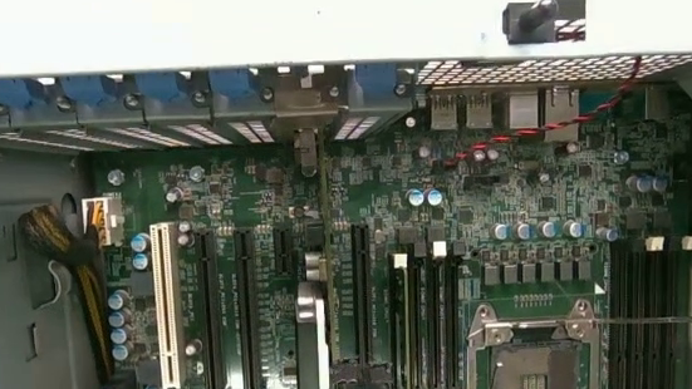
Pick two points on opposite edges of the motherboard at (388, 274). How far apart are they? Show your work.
True size ≈ 31.8 cm
Edge pixels: (106, 274), (683, 274)
Size in the image = 683 − 106 = 577 px
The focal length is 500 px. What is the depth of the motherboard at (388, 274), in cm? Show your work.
Depth = focal length × true size / size in the image = 500 × 31.8 / 577 = 27.6 cm
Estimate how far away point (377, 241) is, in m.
0.27
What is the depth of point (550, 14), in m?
0.10
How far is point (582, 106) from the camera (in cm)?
25.4
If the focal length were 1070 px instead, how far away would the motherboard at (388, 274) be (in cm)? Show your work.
Depth = focal length × true size / size in the image = 1070 × 31.8 / 577 = 59.0 cm
